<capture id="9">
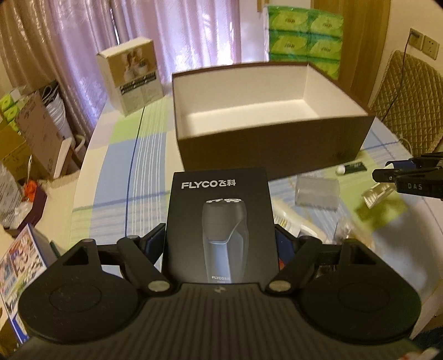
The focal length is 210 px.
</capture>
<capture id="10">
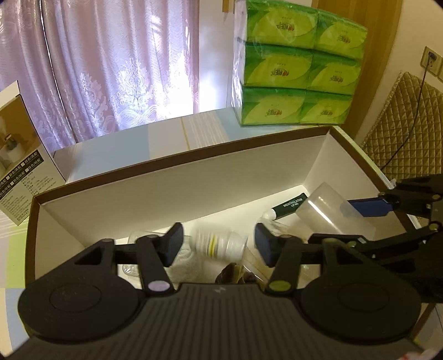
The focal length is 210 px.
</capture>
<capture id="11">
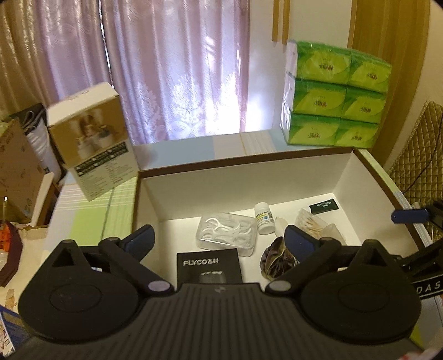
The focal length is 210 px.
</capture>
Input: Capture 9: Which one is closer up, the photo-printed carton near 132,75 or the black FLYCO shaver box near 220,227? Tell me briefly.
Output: The black FLYCO shaver box is in front.
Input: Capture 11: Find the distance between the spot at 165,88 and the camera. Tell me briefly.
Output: It's about 46.0 in away.
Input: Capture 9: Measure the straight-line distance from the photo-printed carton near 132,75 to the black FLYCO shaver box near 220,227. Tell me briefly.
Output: Best guess: 19.6 in.
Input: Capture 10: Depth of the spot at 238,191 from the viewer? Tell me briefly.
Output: Estimated at 9.8 in.
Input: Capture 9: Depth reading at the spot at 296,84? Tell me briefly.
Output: About 18.7 in.
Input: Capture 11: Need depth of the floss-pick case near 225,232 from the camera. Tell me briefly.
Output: I'd say 11.6 in.
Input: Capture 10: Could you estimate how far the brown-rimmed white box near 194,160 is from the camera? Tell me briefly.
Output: It's roughly 7.4 in from the lens.
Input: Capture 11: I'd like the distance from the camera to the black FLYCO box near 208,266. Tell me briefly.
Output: 9.4 in.
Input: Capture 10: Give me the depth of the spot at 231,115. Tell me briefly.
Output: The depth is 16.6 in.
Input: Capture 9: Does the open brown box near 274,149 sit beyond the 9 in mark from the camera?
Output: yes
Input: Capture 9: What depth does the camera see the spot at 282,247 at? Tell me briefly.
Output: The depth is 4.3 in.
